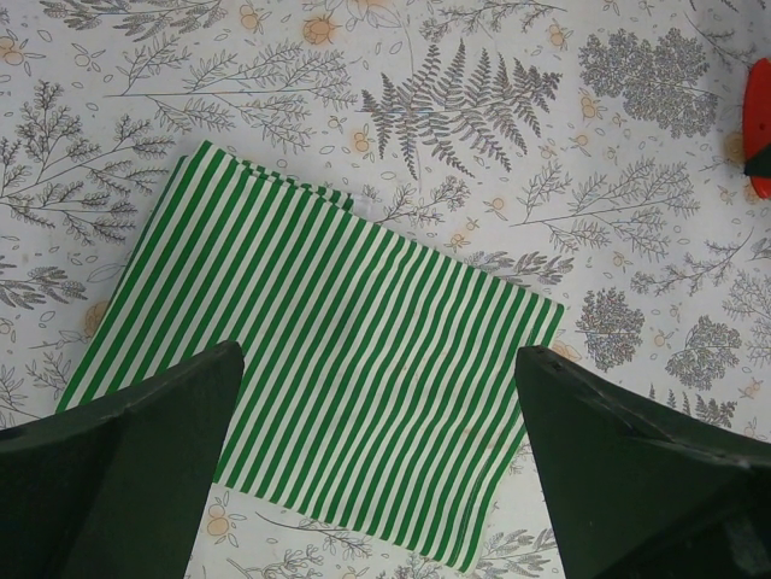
The axial distance from the jaws to the striped cloth at pixel (376, 425) is 5.1 centimetres.
With respect to the gripper tips, the lateral displacement of the striped cloth at pixel (376, 425) is 0.4 centimetres to the left.
